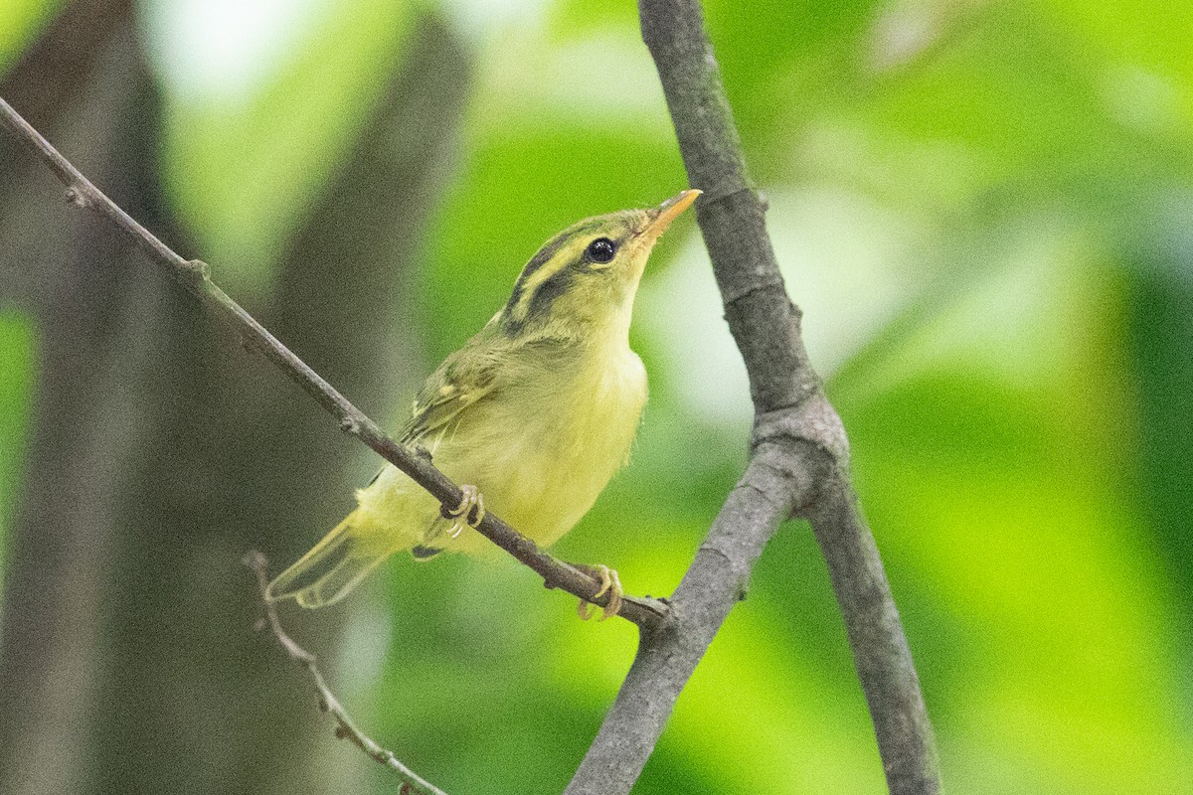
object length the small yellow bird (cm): 9.8
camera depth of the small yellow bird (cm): 31.8
